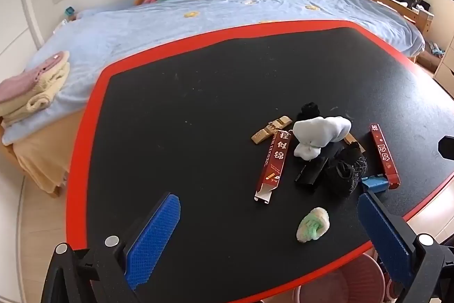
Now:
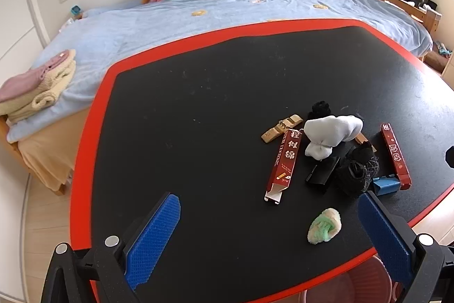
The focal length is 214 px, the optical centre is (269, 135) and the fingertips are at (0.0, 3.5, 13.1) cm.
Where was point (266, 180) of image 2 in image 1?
[256, 180]
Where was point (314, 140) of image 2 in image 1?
[303, 140]
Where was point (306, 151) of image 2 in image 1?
[295, 152]
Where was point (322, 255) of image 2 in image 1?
[311, 253]
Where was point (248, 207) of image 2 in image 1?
[239, 207]
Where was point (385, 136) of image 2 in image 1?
[373, 137]
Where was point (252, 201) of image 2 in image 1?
[243, 201]
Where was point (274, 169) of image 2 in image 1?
[263, 170]
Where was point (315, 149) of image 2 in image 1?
[304, 150]
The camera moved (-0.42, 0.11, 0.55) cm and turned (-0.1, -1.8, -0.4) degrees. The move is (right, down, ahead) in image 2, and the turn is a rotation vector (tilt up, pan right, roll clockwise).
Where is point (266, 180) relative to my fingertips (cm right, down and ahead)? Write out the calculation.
Match in image 1: (256, 180)
Lens distortion: small
Corrected for the turn = (256, 180) rotated by (0.1, 1.8, 0.4) degrees = (262, 179)
Parallax in x = 262 - 266 = -4 px, too small to triangulate
Estimated depth ≈ 22.6 cm
Right of the camera = (x - centre x) × depth / focal length = (266 - 269) × 22.6 / 214 = -0.3 cm
Down from the camera = (y - centre y) × depth / focal length = (180 - 135) × 22.6 / 214 = 4.8 cm
Offset = (right, down, depth) - fingertips = (-0.3, 4.8, 22.6) - (0.0, 3.5, 13.1) = (-0.3, 1.3, 9.5) cm
Between the fingers? no
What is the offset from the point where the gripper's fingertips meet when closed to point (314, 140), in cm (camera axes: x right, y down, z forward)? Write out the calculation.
Match in image 1: (303, 140)
Lens distortion: small
Corrected for the turn = (303, 140) rotated by (0.1, 1.8, 0.4) degrees = (310, 140)
Parallax in x = 310 - 314 = -4 px, too small to triangulate
Estimated depth ≈ 22.6 cm
Right of the camera = (x - centre x) × depth / focal length = (314 - 269) × 22.6 / 214 = 4.8 cm
Down from the camera = (y - centre y) × depth / focal length = (140 - 135) × 22.6 / 214 = 0.5 cm
Offset = (right, down, depth) - fingertips = (4.8, 0.5, 22.6) - (0.0, 3.5, 13.1) = (4.8, -3.0, 9.5) cm
Between the fingers? no
